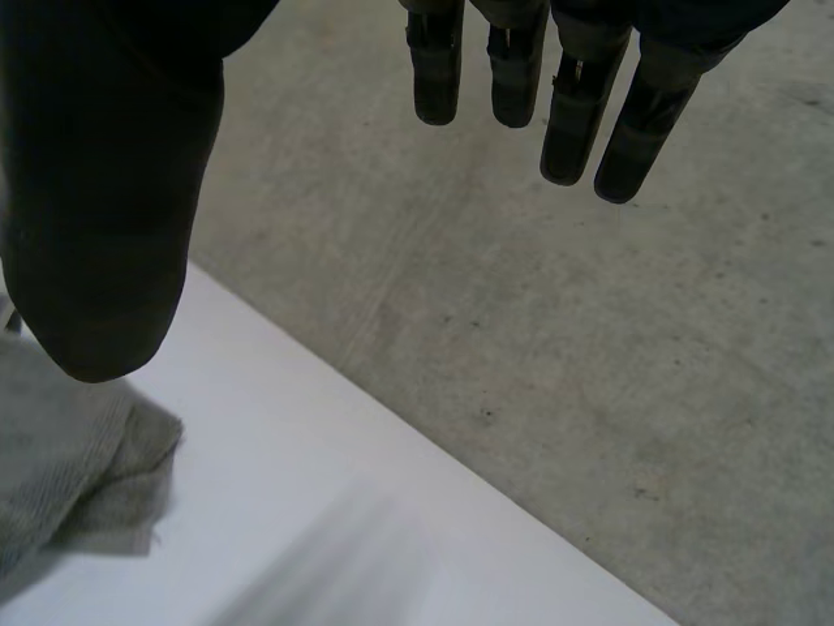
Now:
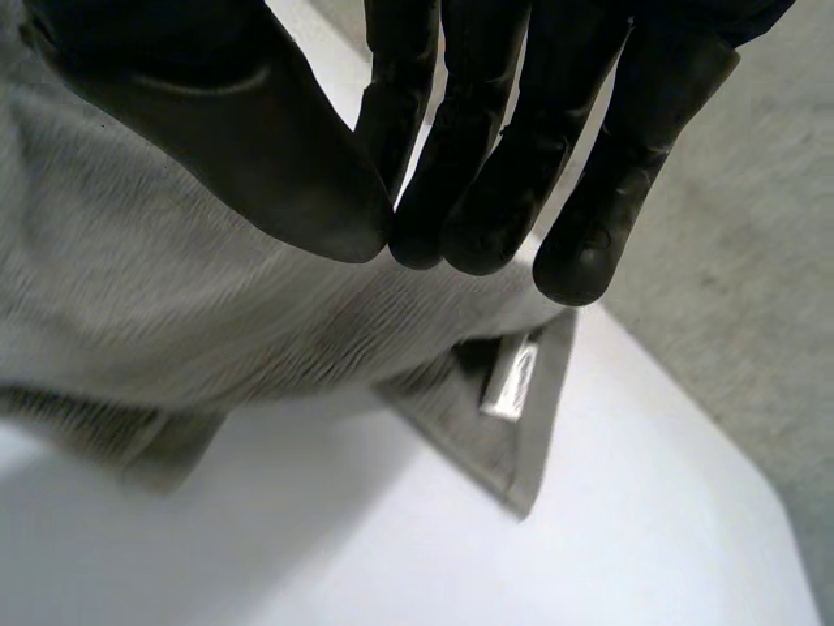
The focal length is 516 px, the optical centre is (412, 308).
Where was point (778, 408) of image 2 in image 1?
[743, 606]
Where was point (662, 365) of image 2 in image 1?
[624, 580]
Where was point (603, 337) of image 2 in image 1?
[560, 573]
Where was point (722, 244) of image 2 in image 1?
[640, 458]
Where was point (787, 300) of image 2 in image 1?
[712, 500]
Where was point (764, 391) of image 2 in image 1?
[724, 591]
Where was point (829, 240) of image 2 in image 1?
[725, 443]
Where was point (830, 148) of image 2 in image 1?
[697, 367]
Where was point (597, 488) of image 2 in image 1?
out of view
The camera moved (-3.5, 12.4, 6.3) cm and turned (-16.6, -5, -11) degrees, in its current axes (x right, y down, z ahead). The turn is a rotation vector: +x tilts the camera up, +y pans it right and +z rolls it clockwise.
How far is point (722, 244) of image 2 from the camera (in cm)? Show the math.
In image 1: (640, 458)
Lens distortion: small
With the camera's turn undone = (640, 458) rotated by (16.6, 5, 11) degrees = (663, 352)
Shift in y = 352 - 244 = 108 px
Pixels from centre = 352 - 308 = 44 px
Depth = (focal length · move down - pixels from centre · move ahead) / shift = (516 · 12.4 - 44 · 6.3) / 108 = (6398.4 - 277.2) / 108 = 6121.2 / 108 = 56.7 cm
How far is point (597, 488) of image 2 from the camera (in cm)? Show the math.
In image 1: out of view, so can't triangulate
Depth by eye ≈ 32.6 cm
